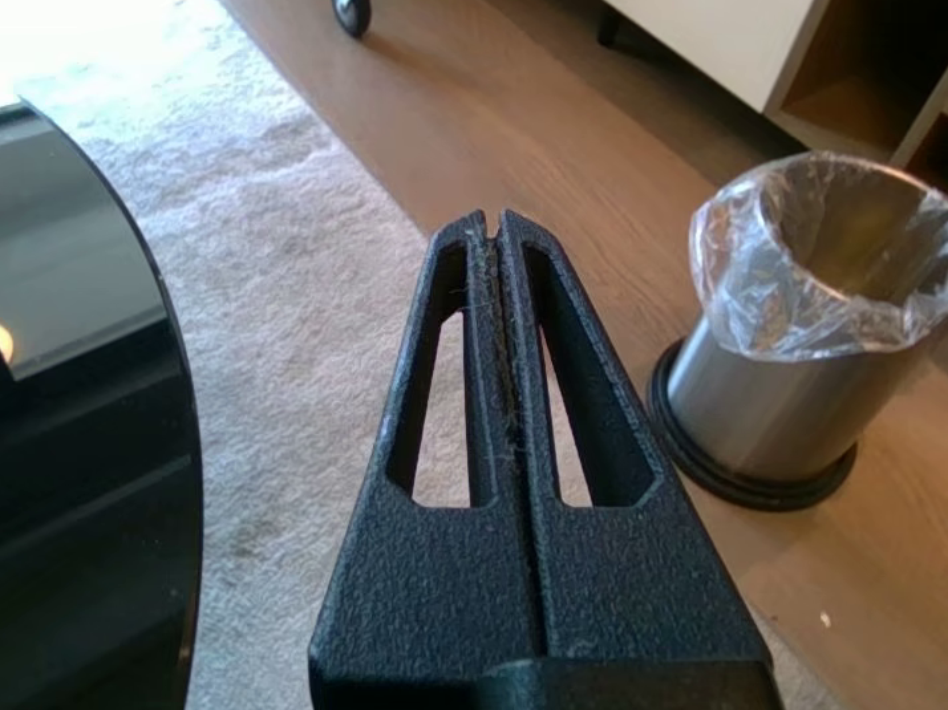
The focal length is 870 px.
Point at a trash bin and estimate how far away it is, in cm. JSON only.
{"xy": [795, 356], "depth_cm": 68.3}
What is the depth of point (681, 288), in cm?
112.5
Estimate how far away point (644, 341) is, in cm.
106.1
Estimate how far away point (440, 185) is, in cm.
122.5
